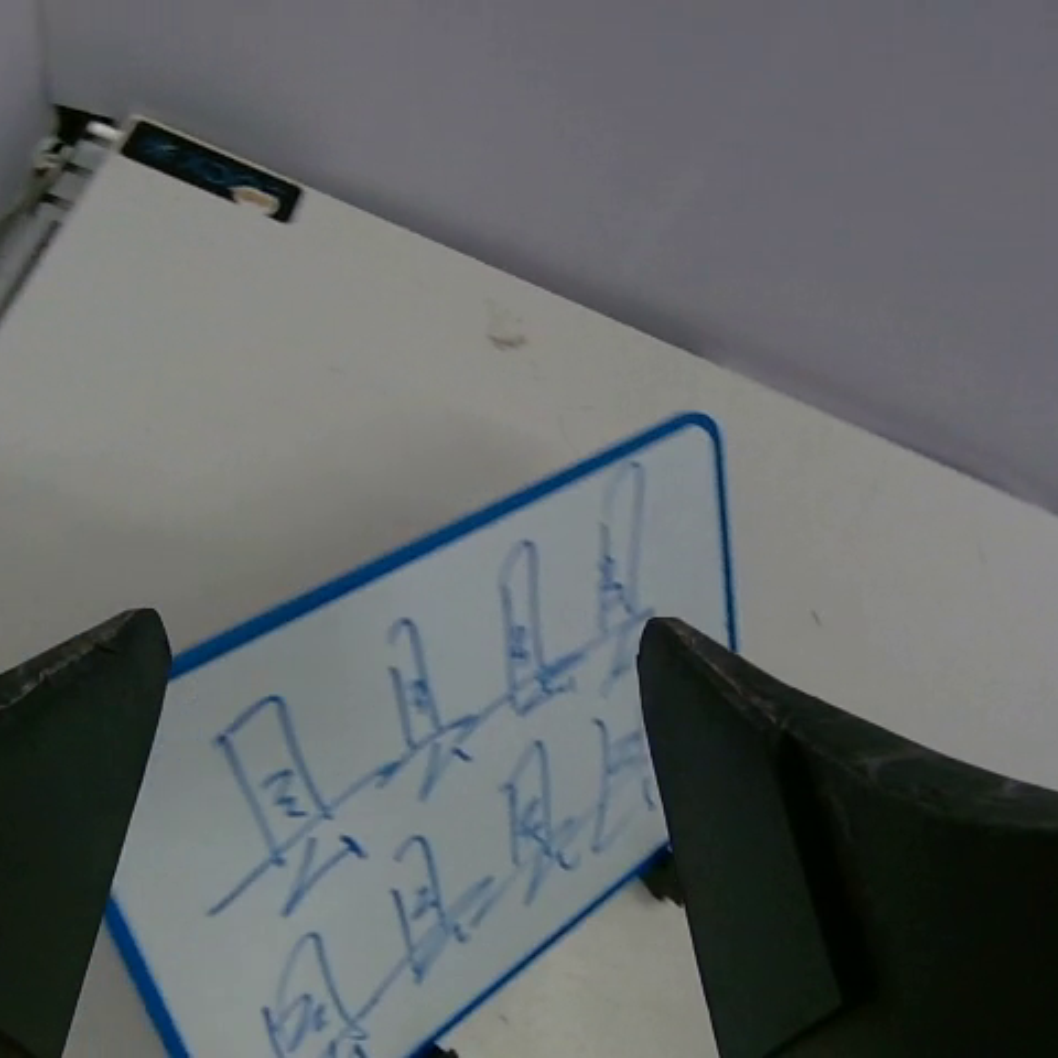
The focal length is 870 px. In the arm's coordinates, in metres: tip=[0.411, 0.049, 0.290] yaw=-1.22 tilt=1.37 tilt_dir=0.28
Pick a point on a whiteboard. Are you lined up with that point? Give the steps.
Whiteboard: at (397, 787)
Where the gripper would land, going straight down: (257, 794)
Gap right in the image ≈ 0.053 m
Gap up in the image ≈ 0.009 m
Image right, in the arm's axes = (cos(yaw), sin(yaw)) = (cos(-1.22), sin(-1.22)) = (0.344, -0.939)
Image up, in the arm's axes = (-sin(yaw), cos(yaw)) = (0.939, 0.344)
Move = gap right × image right + gap up × image up = 0.053 × (0.344, -0.939) + 0.009 × (0.939, 0.344) = (0.027, -0.047) m
New position = tip + move = (0.411, 0.049) + (0.027, -0.047) = (0.438, 0.002) m
Length of the move = √(0.027² + (-0.047)²) = 0.054 m
Lined up (within 0.02 m)? 0.054 ≥ 0.02, so no
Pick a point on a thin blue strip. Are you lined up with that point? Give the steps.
Thin blue strip: at (433, 541)
Where the gripper would land, going straight down: (257, 794)
Gap right in the image ≈ 0.048 m
Gap up in the image ≈ 0.084 m
Image right, in the arm's axes = (cos(yaw), sin(yaw)) = (cos(-1.22), sin(-1.22)) = (0.344, -0.939)
Image up, in the arm's axes = (-sin(yaw), cos(yaw)) = (0.939, 0.344)
Move = gap right × image right + gap up × image up = 0.048 × (0.344, -0.939) + 0.084 × (0.939, 0.344) = (0.095, -0.016) m
New position = tip + move = (0.411, 0.049) + (0.095, -0.016) = (0.506, 0.033) m
Length of the move = √(0.095² + (-0.016)²) = 0.096 m
Lined up (within 0.02 m)? 0.096 ≥ 0.02, so no
